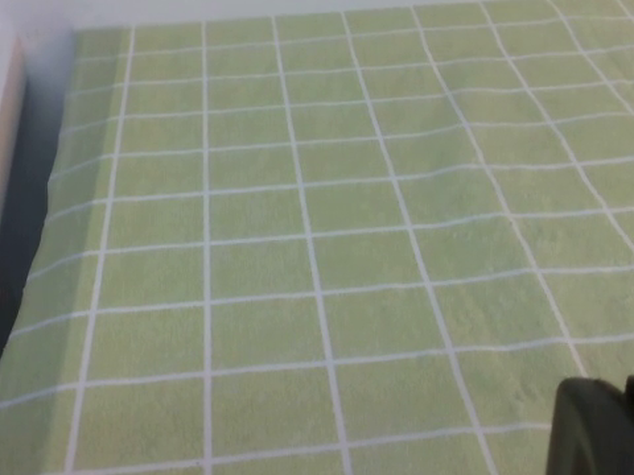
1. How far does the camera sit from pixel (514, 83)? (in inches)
19.8 inches.
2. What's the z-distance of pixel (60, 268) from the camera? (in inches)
14.9 inches.
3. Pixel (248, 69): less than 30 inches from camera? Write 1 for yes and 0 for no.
1
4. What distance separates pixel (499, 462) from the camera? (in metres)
0.289 metres.
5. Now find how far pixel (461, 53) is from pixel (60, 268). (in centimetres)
30.5 centimetres.
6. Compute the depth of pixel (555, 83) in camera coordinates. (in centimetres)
50.0 centimetres.
